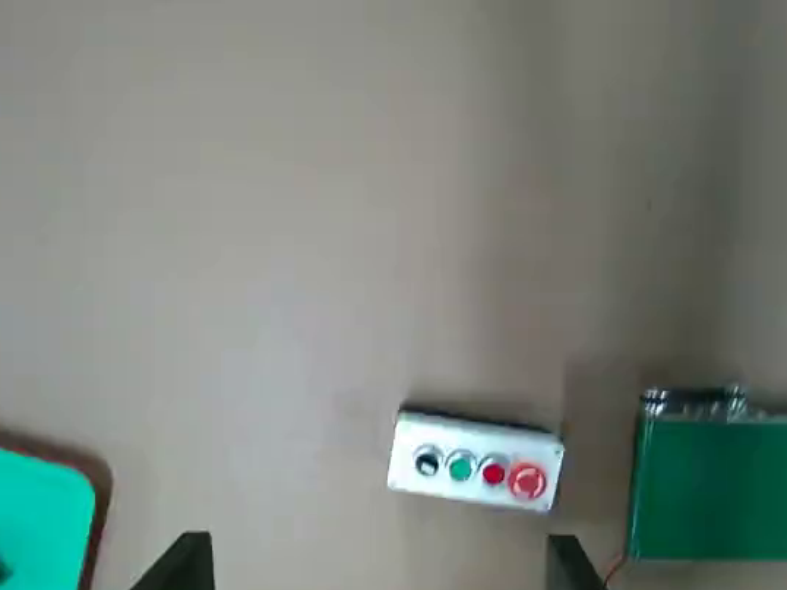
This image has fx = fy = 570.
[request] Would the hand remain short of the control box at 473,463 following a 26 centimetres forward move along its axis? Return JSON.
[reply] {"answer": true}
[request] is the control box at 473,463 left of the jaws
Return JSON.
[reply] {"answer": false}
